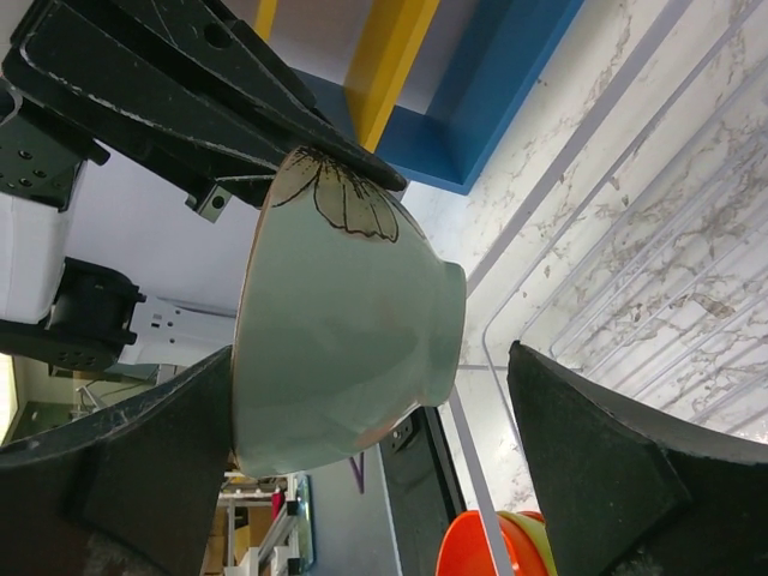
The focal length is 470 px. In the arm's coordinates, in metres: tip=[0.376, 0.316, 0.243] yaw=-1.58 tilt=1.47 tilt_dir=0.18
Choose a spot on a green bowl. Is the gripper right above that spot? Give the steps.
Green bowl: at (348, 324)
Spot straight below the gripper: right of the image
Error right in the image ≈ 0.021 m (as if seen from straight overhead; perspective puts the point's pixel left of the landing spot)
Error up in the image ≈ -0.002 m
Image right, in the arm's axes = (cos(yaw), sin(yaw)) = (cos(-1.58), sin(-1.58)) = (-0.009, -1.000)
Image up, in the arm's axes = (-sin(yaw), cos(yaw)) = (1.000, -0.009)
Move = error right · image right + error up · image up = 0.021 · (-0.009, -1.000) + (-0.002) · (1.000, -0.009) = (-0.002, -0.021) m
New position = tip + move = (0.376, 0.316) + (-0.002, -0.021) = (0.374, 0.295) m
Length of the move = √((-0.002)² + (-0.021)²) = 0.021 m
Lined up (within 0.02 m)? 0.021 ≥ 0.02, so no
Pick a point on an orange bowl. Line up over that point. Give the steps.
Orange bowl: at (466, 550)
Spot straight below the gripper: right of the image
Error right in the image ≈ -0.167 m
Error up in the image ≈ -0.059 m
Image right, in the arm's axes = (cos(yaw), sin(yaw)) = (cos(-1.58), sin(-1.58)) = (-0.009, -1.000)
Image up, in the arm's axes = (-sin(yaw), cos(yaw)) = (1.000, -0.009)
Move = error right · image right + error up · image up = -0.167 · (-0.009, -1.000) + (-0.059) · (1.000, -0.009) = (-0.057, 0.168) m
New position = tip + move = (0.376, 0.316) + (-0.057, 0.168) = (0.319, 0.484) m
Length of the move = √((-0.057)² + 0.168²) = 0.177 m
Lined up before the move (within 0.02 m)? 0.177 ≥ 0.02, so no
